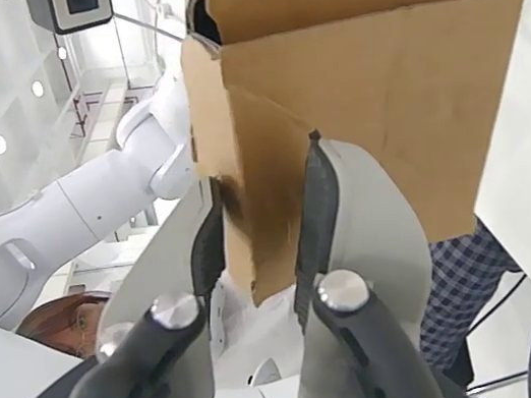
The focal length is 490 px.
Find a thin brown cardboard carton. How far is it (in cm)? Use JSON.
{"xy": [384, 53], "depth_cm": 13.4}
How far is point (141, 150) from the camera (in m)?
0.564
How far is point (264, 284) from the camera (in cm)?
14.4
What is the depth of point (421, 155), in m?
0.155
